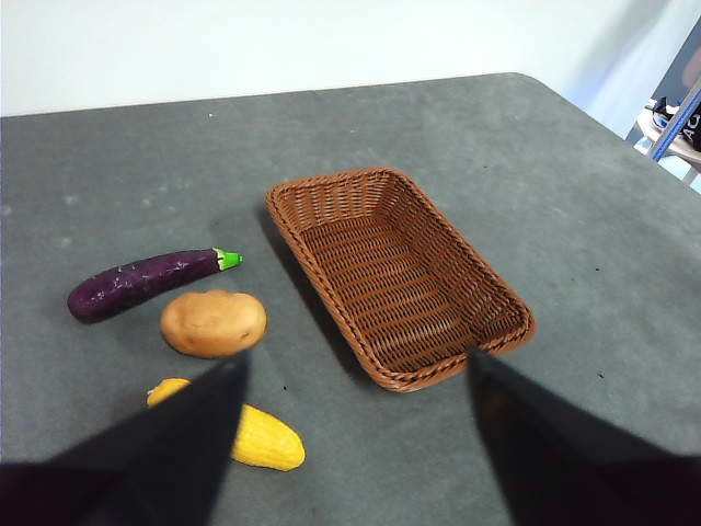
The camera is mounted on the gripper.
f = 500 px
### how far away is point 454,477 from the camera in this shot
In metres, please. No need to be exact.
approximately 0.44 metres

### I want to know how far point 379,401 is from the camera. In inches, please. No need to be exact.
approximately 19 inches

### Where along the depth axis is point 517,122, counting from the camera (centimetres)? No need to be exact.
approximately 96 centimetres

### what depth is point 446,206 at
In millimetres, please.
approximately 722 millimetres

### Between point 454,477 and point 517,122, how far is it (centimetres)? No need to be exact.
approximately 73 centimetres

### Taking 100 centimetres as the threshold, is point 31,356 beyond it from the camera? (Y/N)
N

